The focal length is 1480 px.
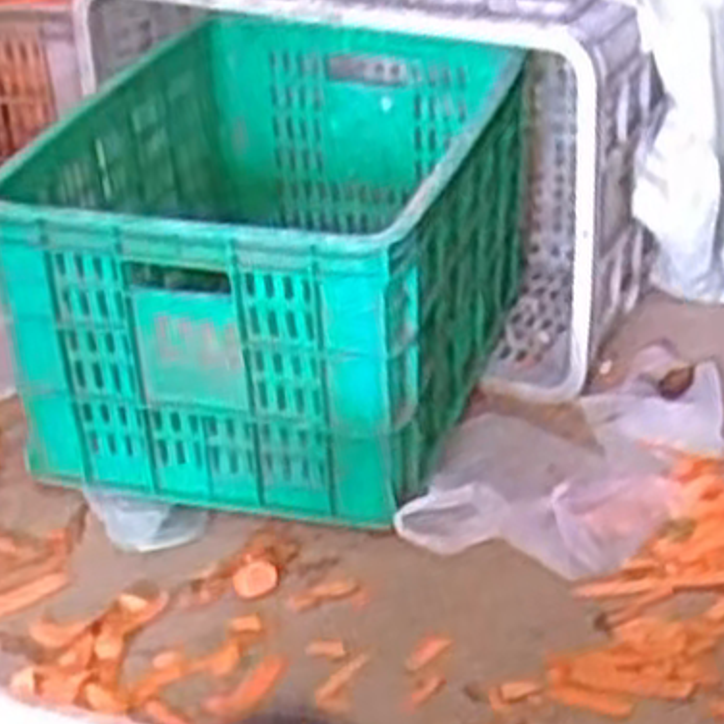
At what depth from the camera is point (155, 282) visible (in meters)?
1.14

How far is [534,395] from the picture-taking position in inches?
53.96

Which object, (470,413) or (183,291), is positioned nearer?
(183,291)

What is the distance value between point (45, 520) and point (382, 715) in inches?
14.40

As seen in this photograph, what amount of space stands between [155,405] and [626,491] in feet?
1.27

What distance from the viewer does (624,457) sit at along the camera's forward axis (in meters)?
1.24

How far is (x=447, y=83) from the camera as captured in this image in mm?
1489

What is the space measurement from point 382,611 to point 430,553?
3.16 inches

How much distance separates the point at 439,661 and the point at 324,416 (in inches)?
8.47

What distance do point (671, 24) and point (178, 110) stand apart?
0.47 m

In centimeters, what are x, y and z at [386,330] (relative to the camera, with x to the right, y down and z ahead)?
(1.8, -2.3, 110.0)

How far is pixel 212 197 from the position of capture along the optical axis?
153.3 centimetres

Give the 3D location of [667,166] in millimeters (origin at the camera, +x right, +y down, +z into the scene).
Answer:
(294, -188, 1417)

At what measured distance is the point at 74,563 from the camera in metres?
1.16

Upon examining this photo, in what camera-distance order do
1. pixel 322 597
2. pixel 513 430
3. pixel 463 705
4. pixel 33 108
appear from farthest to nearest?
pixel 33 108
pixel 513 430
pixel 322 597
pixel 463 705

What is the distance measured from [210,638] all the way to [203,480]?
0.17 meters

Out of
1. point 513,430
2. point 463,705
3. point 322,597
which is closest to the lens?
point 463,705

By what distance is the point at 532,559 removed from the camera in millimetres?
1150

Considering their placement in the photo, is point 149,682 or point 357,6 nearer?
point 149,682

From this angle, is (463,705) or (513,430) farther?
(513,430)

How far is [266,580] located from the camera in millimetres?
1128

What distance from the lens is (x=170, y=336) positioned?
115.2 centimetres

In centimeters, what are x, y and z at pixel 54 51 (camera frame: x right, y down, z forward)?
(-33.9, -34.4, 169.1)
